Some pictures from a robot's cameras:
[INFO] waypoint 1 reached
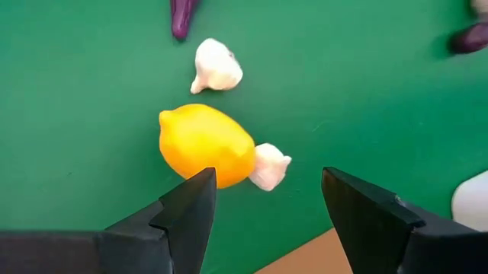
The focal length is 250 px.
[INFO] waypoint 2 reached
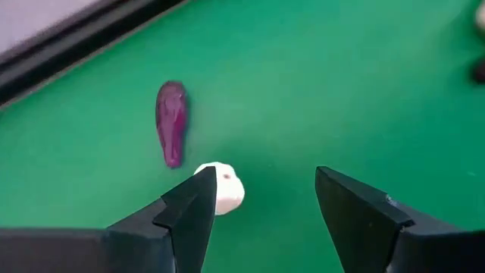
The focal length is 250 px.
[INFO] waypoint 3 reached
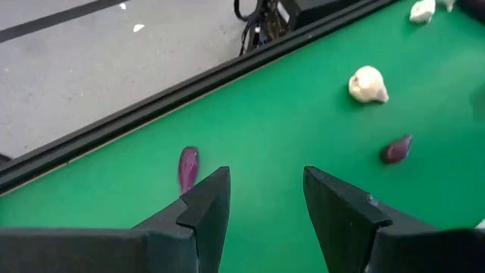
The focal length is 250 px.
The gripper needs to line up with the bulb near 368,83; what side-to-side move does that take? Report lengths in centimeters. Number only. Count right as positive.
+15.3

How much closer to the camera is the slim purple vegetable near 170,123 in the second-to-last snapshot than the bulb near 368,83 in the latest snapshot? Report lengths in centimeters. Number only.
15.7

